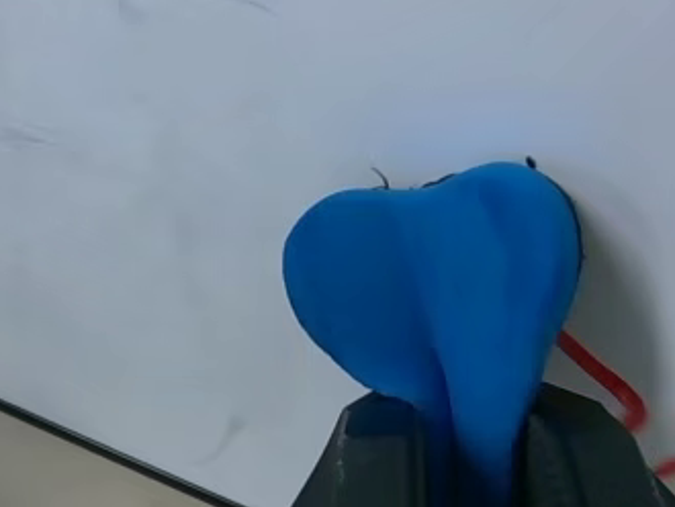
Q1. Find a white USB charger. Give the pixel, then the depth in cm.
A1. I can't tell, because I don't see any white USB charger.

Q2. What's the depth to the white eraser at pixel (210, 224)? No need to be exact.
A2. This photo doesn't show any white eraser.

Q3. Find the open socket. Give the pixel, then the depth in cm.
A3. No open socket in view, so I can't say.

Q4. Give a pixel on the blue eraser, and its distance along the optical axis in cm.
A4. (430, 283), 9 centimeters

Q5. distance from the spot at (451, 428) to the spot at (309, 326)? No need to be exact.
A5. about 2 centimeters

